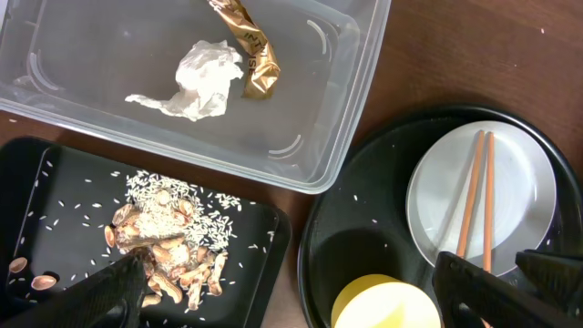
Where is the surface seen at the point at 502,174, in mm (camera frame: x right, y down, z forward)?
(259, 12, 362)

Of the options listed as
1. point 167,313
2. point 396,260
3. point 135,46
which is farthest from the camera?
point 396,260

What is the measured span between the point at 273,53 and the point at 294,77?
43mm

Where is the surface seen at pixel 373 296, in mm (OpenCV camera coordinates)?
(83, 136, 304)

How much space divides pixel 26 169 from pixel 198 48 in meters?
0.211

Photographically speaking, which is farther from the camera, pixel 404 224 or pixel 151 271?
pixel 404 224

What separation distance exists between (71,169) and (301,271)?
265 mm

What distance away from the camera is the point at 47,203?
11.82 inches

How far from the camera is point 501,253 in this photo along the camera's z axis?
1.200 ft

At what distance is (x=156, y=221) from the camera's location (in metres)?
0.312

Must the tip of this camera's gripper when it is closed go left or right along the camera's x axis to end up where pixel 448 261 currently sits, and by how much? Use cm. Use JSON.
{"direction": "right", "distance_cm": 4.8}

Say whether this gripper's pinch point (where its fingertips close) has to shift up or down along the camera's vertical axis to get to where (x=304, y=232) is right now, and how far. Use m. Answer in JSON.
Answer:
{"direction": "down", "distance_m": 0.042}

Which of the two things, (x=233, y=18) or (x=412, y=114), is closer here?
(x=233, y=18)

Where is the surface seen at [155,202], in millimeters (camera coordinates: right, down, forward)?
(-145, 40, 312)

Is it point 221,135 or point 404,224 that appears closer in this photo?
point 221,135

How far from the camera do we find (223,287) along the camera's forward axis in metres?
0.331

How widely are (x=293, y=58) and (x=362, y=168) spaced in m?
0.144

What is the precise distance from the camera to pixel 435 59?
1.131 feet

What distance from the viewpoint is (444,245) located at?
14.17 inches

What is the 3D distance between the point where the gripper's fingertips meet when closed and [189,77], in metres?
0.219

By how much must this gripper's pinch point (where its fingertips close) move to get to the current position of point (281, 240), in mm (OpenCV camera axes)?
(-11, 52, 238)

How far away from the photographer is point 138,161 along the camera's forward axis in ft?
1.019

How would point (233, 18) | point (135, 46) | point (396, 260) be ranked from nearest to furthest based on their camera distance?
point (233, 18), point (135, 46), point (396, 260)

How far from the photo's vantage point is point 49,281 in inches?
12.06

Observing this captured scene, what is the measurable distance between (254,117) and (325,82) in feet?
0.287

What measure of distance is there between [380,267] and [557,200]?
0.247 m

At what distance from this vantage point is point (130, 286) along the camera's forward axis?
0.283 ft
